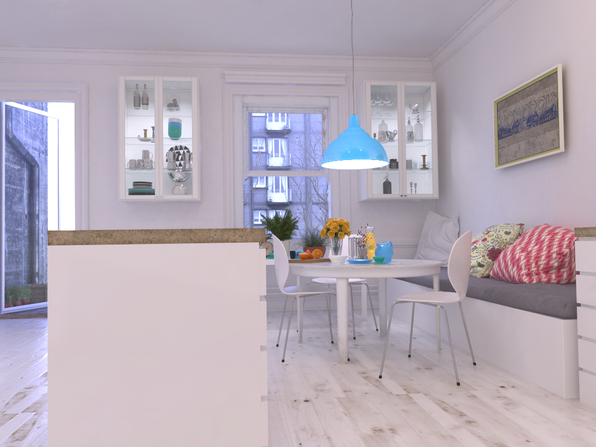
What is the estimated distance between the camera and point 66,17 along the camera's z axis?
4878mm

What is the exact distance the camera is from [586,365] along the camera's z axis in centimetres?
246

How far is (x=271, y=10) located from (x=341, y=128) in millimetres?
1689

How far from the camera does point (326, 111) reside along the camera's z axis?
242 inches

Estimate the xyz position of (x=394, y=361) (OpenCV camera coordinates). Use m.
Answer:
(0.63, 0.90, 3.36)

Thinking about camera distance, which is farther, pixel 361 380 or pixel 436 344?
pixel 436 344

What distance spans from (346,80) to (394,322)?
288cm

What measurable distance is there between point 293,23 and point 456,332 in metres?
3.28

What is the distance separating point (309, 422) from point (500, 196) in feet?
10.3

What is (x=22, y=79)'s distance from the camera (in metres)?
5.64

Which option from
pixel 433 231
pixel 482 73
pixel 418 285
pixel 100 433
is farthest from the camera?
pixel 433 231

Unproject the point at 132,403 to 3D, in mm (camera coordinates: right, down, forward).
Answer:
(-501, 543, 1560)

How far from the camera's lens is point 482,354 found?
3410 mm

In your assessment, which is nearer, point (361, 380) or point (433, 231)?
point (361, 380)

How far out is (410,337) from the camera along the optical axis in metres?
3.46

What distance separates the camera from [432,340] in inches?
159

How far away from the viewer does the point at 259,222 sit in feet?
30.3

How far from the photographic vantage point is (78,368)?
155 centimetres

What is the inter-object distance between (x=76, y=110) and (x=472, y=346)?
15.6 ft

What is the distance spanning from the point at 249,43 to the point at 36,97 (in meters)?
2.43

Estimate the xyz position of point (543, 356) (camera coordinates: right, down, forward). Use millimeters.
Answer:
(1295, 701, 2719)

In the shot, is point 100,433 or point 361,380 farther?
point 361,380

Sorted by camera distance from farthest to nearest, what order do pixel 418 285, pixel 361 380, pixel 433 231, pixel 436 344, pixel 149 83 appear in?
1. pixel 433 231
2. pixel 149 83
3. pixel 418 285
4. pixel 436 344
5. pixel 361 380
